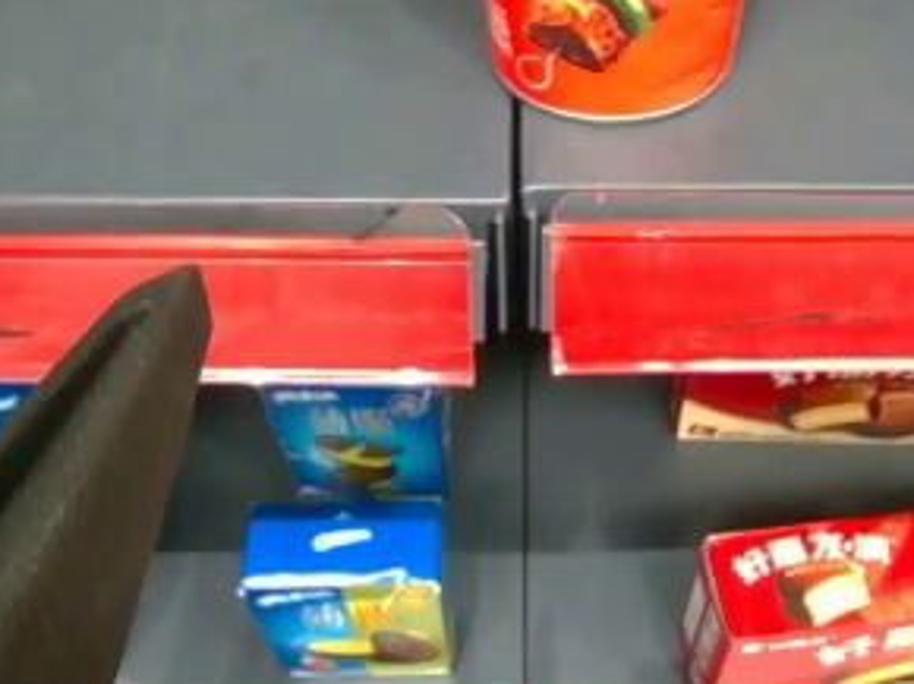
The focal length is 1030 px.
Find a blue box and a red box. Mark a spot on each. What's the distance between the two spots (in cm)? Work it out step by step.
Blue box: pixel (341, 568), depth ~ 45.3 cm
Red box: pixel (846, 606), depth ~ 46.3 cm
Gap in the image plane ~ 22.6 cm
Depth gap = 46.3 - 45.3 = 1.0 cm
Total distance = sqrt(gap in the image plane**2 + depth gap**2) = sqrt(22.6**2 + 1.0**2) = 22.6 cm
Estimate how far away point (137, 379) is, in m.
0.101
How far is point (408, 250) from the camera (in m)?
0.244
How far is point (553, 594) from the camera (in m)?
0.554
